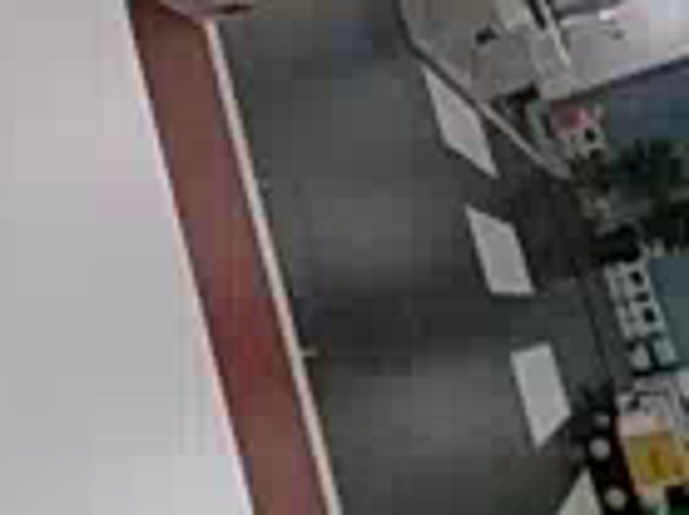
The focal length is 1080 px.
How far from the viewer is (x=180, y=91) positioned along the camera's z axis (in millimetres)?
3014

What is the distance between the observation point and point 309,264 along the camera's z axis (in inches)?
146.25

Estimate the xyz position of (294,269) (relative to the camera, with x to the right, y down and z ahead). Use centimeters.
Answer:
(-17.5, 3.7, 354.6)

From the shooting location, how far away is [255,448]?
9.372 ft

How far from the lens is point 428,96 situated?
700.8cm

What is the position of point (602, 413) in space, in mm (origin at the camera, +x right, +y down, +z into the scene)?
(2231, 1366, 10044)

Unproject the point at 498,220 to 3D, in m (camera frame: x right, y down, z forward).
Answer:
(1.079, -0.283, 8.034)

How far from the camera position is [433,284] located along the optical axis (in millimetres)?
5390

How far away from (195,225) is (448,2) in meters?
4.811

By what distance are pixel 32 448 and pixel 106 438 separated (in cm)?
5.4

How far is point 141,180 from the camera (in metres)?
0.532

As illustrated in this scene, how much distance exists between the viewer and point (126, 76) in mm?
547

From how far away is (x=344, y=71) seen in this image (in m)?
5.017

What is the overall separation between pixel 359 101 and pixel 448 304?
1168 mm

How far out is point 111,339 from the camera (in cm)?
46.2
